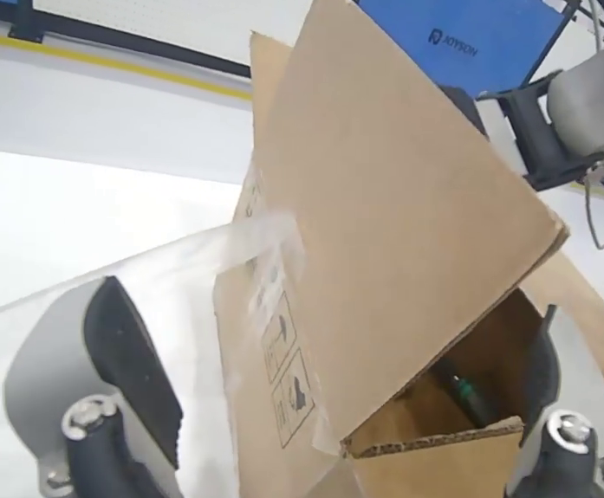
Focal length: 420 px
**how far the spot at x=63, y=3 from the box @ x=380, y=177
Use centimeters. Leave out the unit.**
242.6

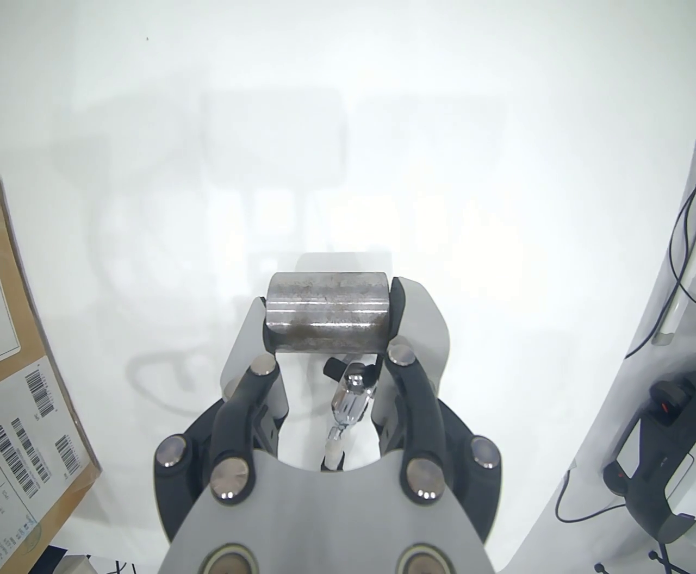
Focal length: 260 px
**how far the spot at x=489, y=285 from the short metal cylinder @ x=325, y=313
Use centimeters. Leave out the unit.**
9.7

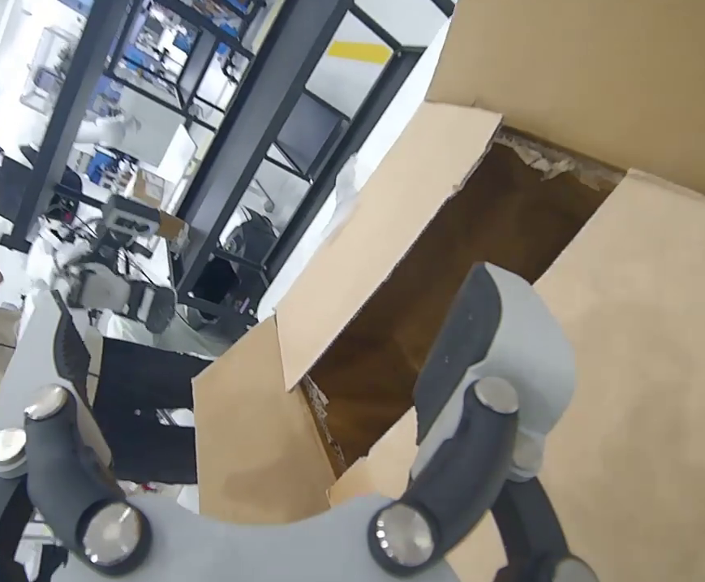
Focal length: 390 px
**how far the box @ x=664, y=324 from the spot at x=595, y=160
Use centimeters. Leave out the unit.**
8.3

